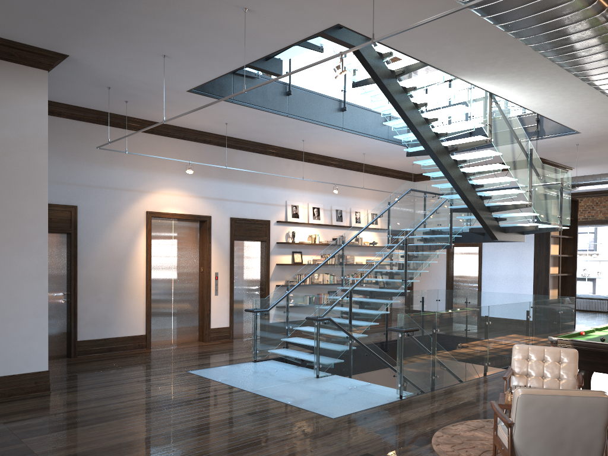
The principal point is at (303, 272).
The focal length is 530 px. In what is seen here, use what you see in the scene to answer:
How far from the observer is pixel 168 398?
22.0 ft

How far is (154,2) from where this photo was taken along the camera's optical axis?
538cm

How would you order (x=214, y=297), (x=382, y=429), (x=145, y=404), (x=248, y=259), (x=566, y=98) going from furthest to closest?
(x=248, y=259)
(x=214, y=297)
(x=566, y=98)
(x=145, y=404)
(x=382, y=429)

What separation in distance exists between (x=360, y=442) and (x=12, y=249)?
486 centimetres

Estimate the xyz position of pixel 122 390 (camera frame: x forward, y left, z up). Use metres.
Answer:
(7.10, 2.45, -1.58)

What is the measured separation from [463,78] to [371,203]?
732 centimetres

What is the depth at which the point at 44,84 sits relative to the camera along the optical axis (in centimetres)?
681

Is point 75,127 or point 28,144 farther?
point 75,127

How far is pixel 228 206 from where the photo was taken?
1150cm

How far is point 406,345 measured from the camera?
6.86 metres

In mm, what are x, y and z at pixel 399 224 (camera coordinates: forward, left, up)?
(11768, -2130, 1079)

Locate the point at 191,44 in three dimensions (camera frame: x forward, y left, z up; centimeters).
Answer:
(643, 137, 279)

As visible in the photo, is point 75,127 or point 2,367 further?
point 75,127

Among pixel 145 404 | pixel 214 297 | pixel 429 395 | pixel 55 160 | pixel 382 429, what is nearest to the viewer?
pixel 382 429

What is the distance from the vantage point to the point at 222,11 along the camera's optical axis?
556 cm

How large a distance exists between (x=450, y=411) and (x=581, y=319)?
12.4 m

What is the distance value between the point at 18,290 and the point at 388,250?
18.7ft

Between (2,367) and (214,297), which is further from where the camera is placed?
(214,297)

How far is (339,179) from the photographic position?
13829 mm

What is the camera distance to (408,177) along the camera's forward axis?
1576 cm

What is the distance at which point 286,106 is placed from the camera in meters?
9.58

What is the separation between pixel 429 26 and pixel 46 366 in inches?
248

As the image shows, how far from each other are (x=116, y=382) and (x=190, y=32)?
15.7 ft
